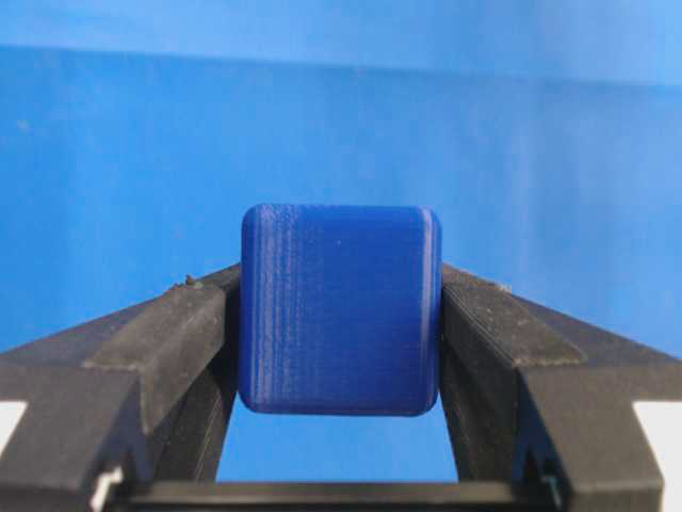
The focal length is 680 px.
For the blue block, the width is 3.8 cm.
